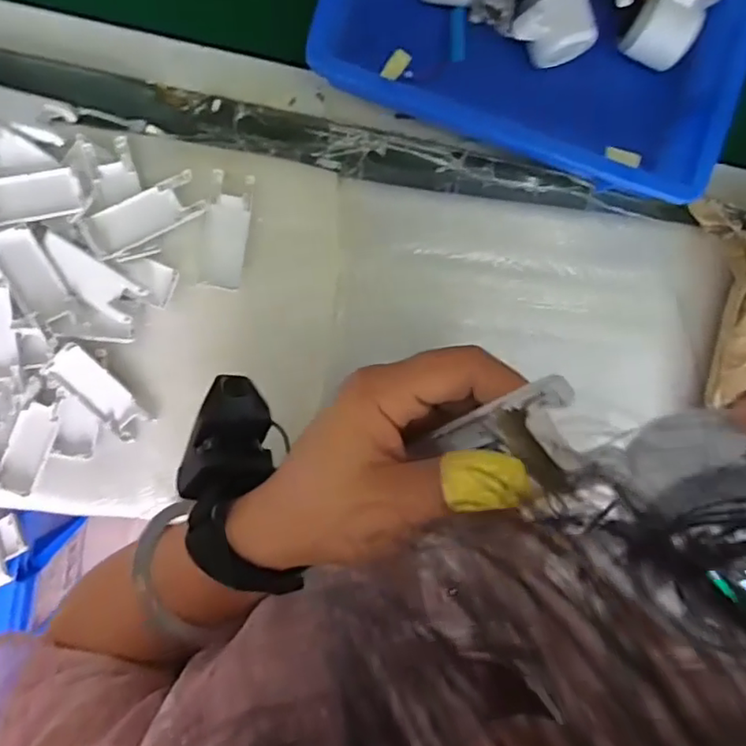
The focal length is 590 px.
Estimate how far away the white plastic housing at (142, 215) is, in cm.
52.5
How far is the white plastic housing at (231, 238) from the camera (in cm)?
54.3
